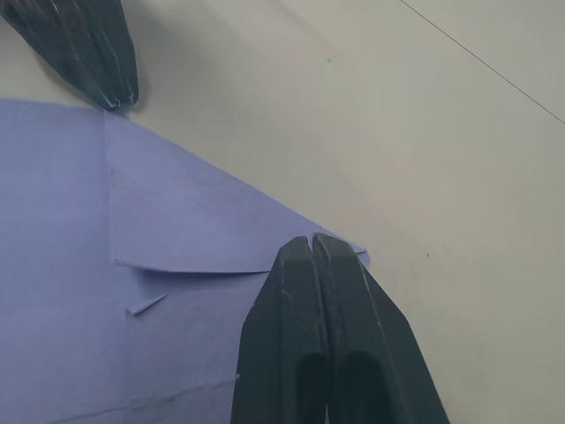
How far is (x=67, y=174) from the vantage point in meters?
0.104

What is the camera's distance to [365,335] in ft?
0.196

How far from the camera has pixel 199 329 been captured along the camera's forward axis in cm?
8.6

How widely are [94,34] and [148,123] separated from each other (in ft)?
0.111

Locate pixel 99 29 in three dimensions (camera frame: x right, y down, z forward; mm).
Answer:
(-63, -62, 117)

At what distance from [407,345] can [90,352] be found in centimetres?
6.9

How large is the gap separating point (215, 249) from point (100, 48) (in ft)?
0.270

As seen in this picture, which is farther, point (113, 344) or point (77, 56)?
point (77, 56)

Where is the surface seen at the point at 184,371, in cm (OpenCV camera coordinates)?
(-2.3, 3.8, 8.1)

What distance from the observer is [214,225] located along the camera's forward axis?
10.5 centimetres

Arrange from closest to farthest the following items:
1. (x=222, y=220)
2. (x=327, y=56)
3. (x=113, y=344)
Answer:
1. (x=113, y=344)
2. (x=222, y=220)
3. (x=327, y=56)

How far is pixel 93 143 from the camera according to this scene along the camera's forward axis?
0.114 metres

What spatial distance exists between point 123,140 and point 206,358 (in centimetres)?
7.7

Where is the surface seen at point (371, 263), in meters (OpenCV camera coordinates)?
(0.031, 0.019, 0.120)

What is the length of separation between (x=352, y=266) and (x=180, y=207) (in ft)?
0.186

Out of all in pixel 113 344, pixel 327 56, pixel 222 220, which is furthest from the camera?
pixel 327 56

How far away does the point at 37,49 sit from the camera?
11.5 cm

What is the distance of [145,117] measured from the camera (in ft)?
0.441

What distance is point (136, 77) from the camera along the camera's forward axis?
4.98 inches

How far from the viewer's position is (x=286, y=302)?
0.064m

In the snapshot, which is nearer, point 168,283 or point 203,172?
point 168,283

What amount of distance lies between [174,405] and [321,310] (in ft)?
0.139

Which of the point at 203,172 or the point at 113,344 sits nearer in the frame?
the point at 113,344
